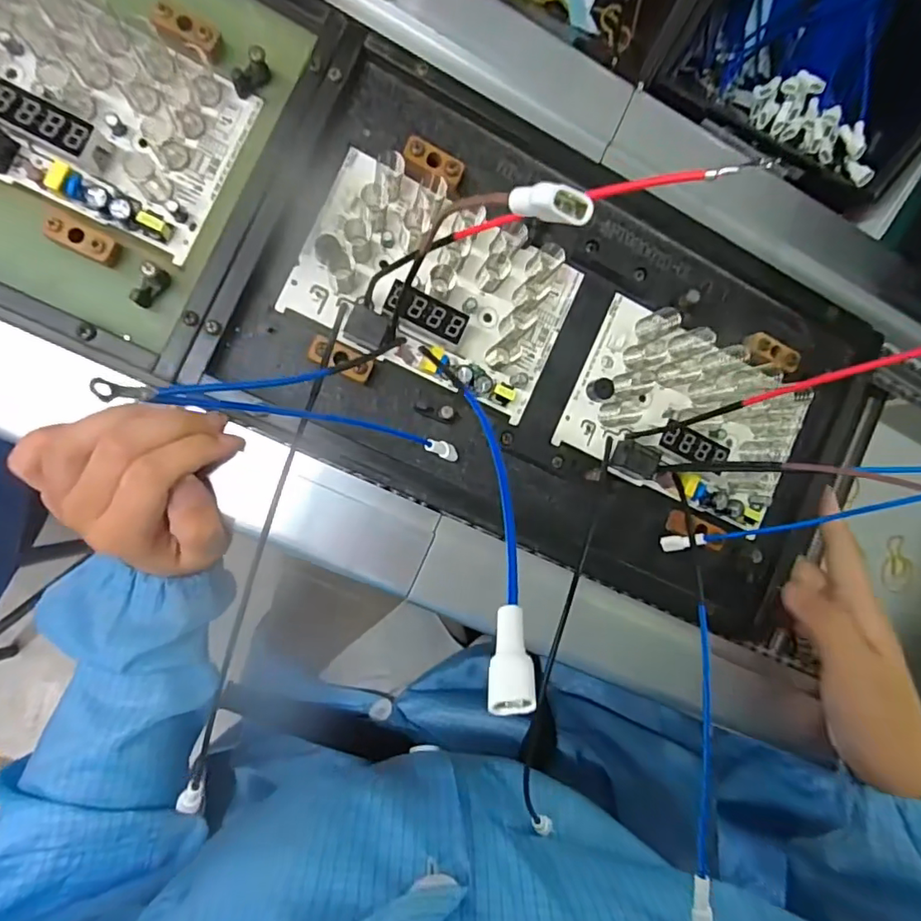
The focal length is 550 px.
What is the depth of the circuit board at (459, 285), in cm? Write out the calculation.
Edge pixels: (314, 222), (556, 340)
True span ~ 13.5 cm
Span in pixels = sqrt((556 - 314)**2 + (340 - 222)**2) = 269 px
Distance = focal length * true span / span in pixels = 550 * 13.5 / 269 = 27.6 cm
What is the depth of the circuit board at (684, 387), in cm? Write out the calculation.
Edge pixels: (583, 363), (788, 458)
True span ~ 12.5 cm
Span in pixels = sqrt((788 - 583)**2 + (458 - 363)**2) = 226 px
Distance = focal length * true span / span in pixels = 550 * 12.5 / 226 = 30.4 cm
